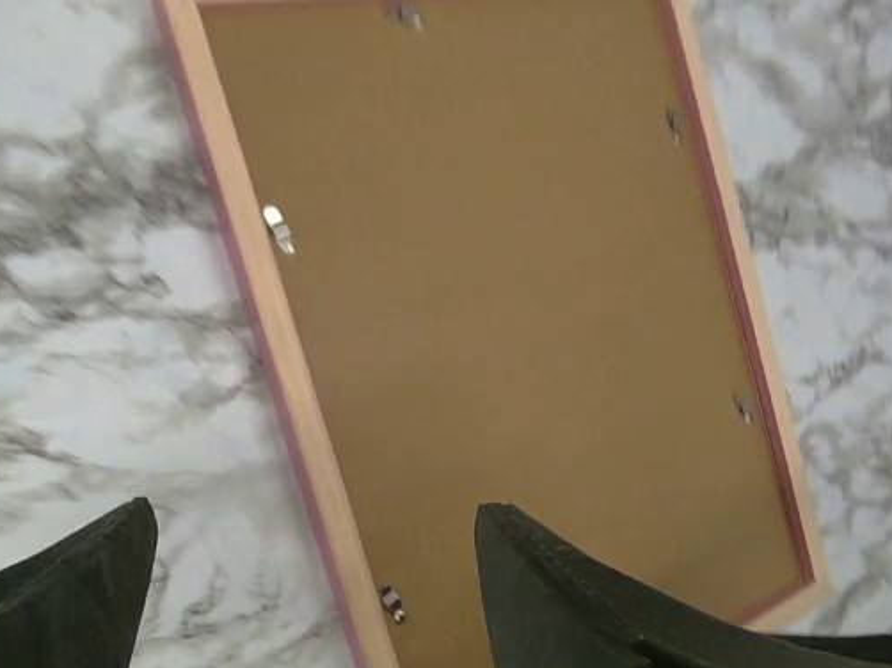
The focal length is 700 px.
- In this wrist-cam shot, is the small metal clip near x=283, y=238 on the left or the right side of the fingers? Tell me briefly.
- Should be left.
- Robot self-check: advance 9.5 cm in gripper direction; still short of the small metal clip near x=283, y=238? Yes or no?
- yes
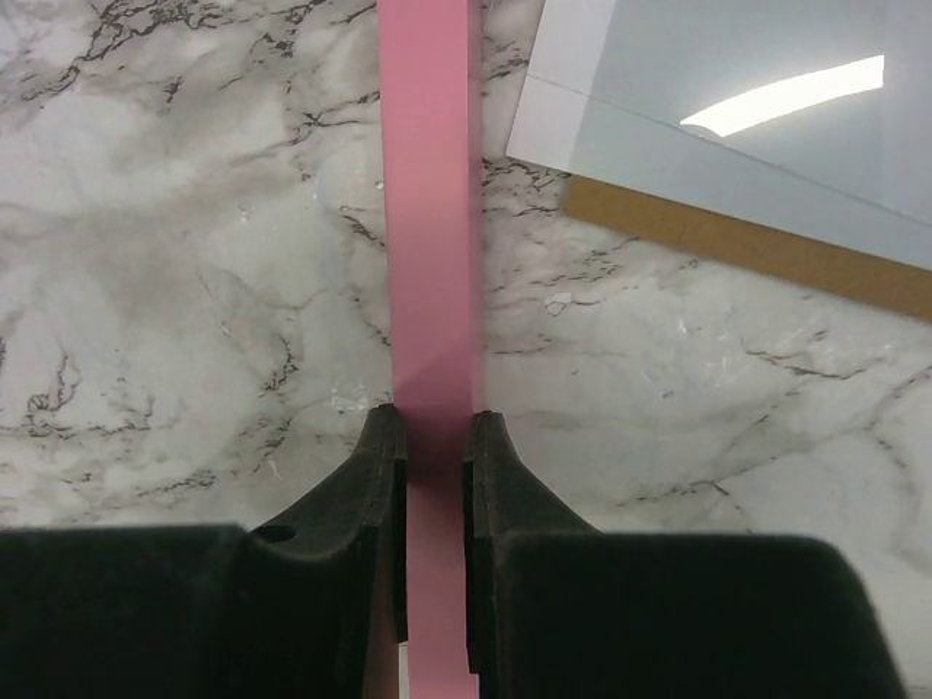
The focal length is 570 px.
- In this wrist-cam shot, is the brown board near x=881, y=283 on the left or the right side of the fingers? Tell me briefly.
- Should be right.
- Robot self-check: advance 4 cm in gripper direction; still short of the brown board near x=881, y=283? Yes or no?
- no
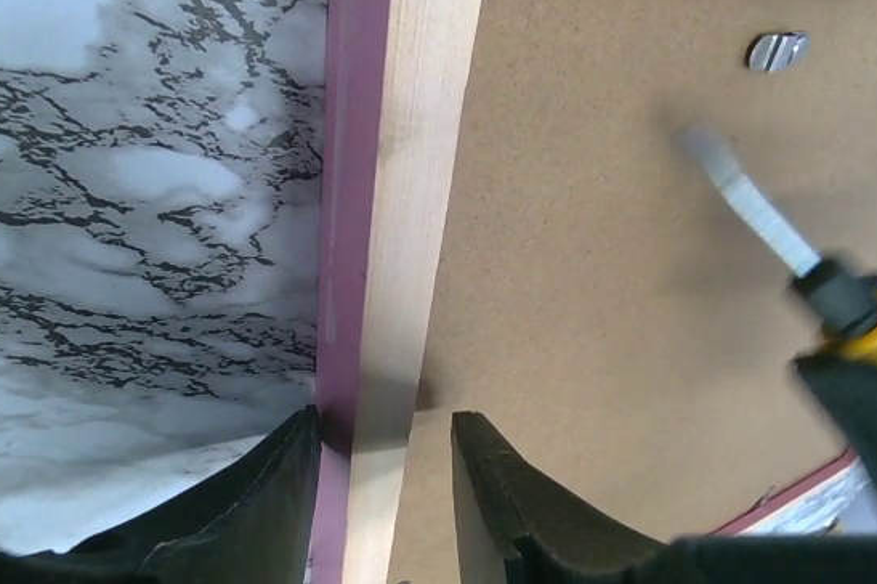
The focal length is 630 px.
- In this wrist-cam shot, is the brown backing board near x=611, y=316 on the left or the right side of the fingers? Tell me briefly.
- Should be right.
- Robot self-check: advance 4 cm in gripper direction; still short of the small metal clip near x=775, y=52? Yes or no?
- yes
